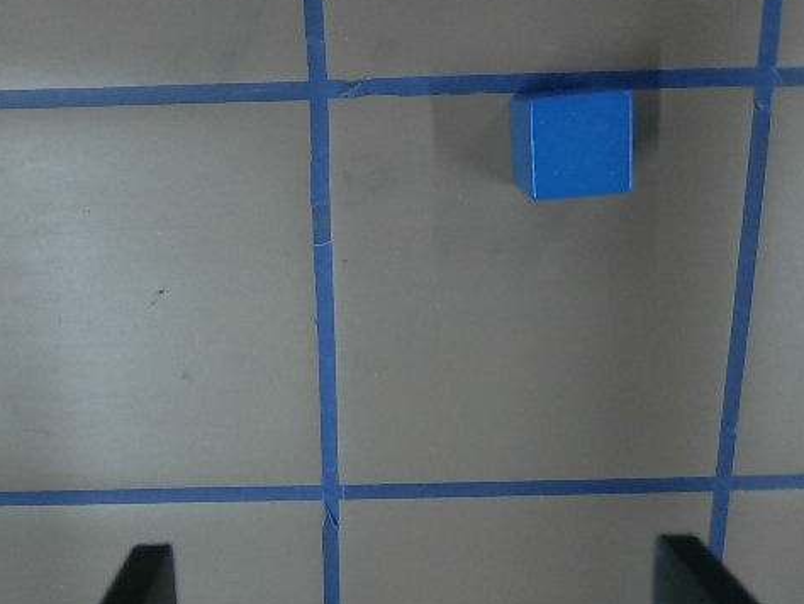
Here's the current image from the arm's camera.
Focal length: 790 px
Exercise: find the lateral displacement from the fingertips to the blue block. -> 92 mm right, roughly.
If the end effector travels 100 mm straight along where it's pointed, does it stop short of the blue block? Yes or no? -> Yes
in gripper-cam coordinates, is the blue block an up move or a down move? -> Up from the camera's view.
